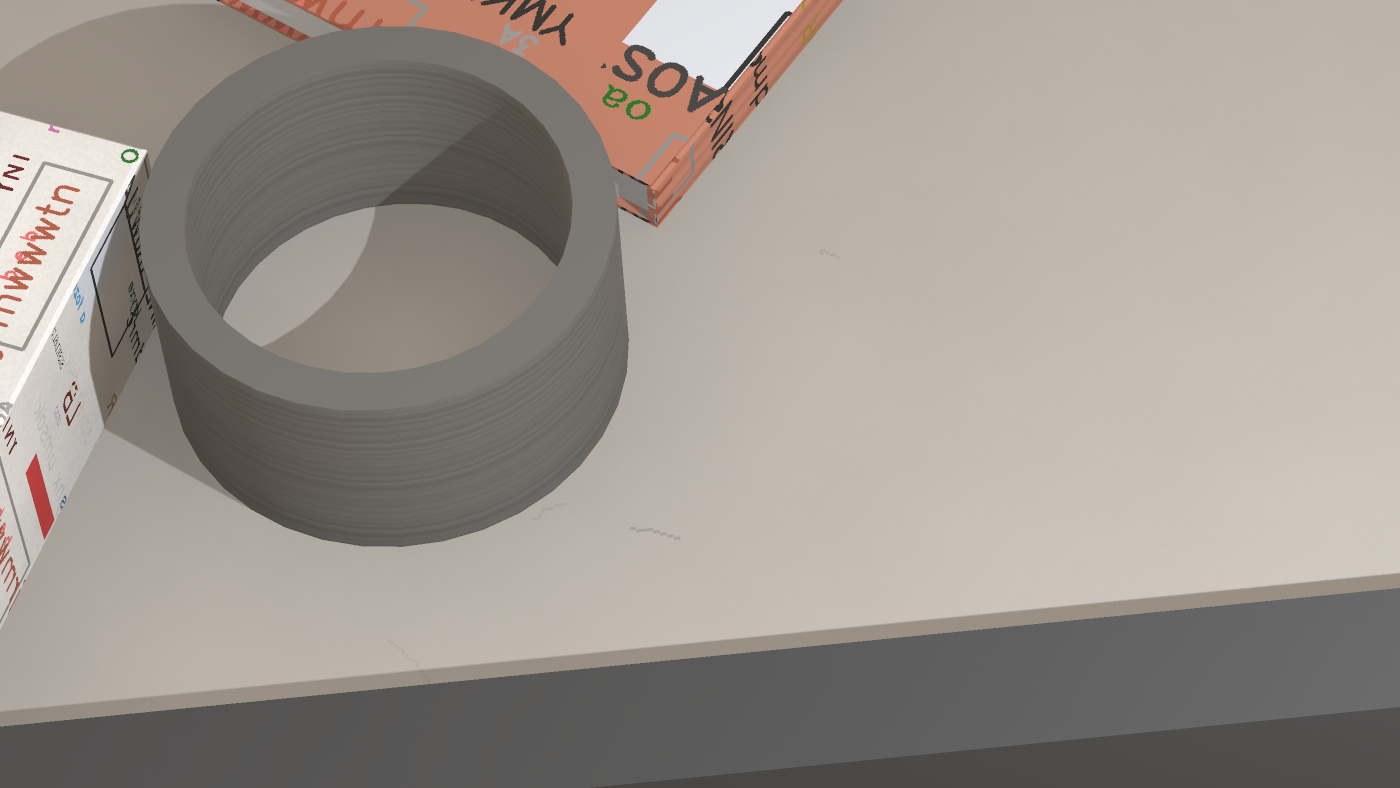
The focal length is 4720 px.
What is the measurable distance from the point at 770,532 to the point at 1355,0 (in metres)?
0.18

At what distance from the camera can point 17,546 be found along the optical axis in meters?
0.92

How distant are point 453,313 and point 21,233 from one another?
0.09 m

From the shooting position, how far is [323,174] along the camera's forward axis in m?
0.97

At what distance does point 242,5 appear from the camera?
101.0cm

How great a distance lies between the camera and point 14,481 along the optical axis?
90.9cm

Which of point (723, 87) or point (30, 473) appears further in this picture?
point (723, 87)

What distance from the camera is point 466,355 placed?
0.90 meters

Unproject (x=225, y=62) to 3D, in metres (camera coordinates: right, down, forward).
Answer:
(-0.101, -0.070, 1.003)

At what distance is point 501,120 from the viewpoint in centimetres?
94.4

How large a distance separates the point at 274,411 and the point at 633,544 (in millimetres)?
79

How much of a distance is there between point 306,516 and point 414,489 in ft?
0.09

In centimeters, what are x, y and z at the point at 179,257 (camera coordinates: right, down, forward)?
(-10.1, -2.6, 91.4)

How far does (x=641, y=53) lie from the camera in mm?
982

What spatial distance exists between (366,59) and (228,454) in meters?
0.08

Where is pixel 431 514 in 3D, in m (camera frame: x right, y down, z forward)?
(-0.053, 0.024, 0.924)

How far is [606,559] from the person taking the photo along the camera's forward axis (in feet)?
3.05

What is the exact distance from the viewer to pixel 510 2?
991 mm
